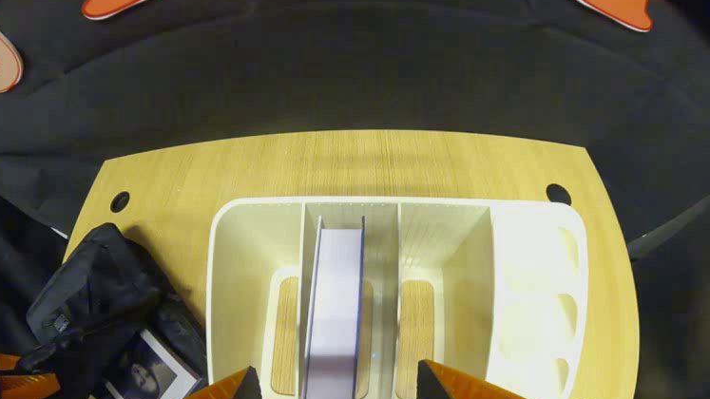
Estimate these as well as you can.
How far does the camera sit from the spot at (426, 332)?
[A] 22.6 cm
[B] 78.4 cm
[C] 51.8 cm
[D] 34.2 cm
[D]
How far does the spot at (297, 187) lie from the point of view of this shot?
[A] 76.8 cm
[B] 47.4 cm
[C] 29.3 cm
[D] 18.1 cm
[B]
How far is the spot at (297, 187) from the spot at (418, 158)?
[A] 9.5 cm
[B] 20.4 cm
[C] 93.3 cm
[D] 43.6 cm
[B]
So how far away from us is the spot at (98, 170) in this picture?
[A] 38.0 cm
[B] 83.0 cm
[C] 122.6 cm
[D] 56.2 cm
[D]
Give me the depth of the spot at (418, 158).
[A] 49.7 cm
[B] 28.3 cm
[A]
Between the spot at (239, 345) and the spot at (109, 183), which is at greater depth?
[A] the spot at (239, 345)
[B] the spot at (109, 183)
[B]
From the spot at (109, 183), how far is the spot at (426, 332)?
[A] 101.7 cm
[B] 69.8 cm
[B]
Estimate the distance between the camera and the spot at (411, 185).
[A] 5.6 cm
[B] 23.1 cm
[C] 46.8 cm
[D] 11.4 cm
[C]
